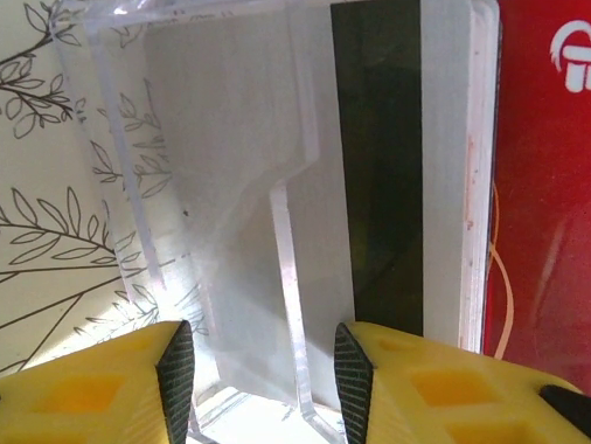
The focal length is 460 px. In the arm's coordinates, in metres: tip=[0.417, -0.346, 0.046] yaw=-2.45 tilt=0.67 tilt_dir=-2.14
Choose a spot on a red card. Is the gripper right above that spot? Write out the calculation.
Red card: pixel (560, 198)
Spot straight below the gripper: (238, 318)
Error right in the image ≈ 0.037 m
Error up in the image ≈ 0.032 m
Image right, in the arm's axes = (cos(yaw), sin(yaw)) = (cos(-2.45), sin(-2.45)) = (-0.770, -0.638)
Image up, in the arm's axes = (-sin(yaw), cos(yaw)) = (0.638, -0.770)
Move = error right · image right + error up · image up = 0.037 · (-0.770, -0.638) + 0.032 · (0.638, -0.770) = (-0.008, -0.048) m
Target = tip + move = (0.417, -0.346) + (-0.008, -0.048) = (0.409, -0.394) m
Distance to move = √((-0.008)² + (-0.048)²) = 0.049 m
Lined up (within 0.02 m)? 0.049 ≥ 0.02, so no
